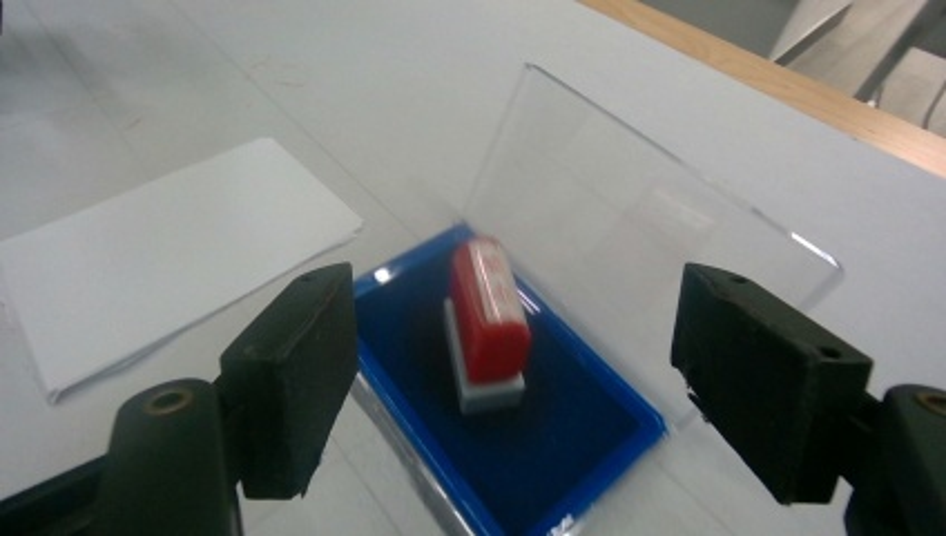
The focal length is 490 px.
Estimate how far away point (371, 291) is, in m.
0.217
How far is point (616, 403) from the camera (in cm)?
19.1
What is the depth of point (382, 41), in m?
0.389
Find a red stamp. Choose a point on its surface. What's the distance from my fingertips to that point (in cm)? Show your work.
Where the fingertips would meet: pixel (510, 304), depth ≈ 11.2 cm
Red stamp: pixel (487, 320), depth ≈ 15.1 cm
Ahead = object depth - fingertip depth = 15.1 - 11.2 = 3.9 cm
Right of the fingertips ≈ -0.4 cm
Down from the fingertips ≈ 0.8 cm
Distance = sqrt(ahead^2 + right^2 + down^2) = sqrt(3.9^2 + (-0.4)^2 + 0.8^2) = 4.0 cm
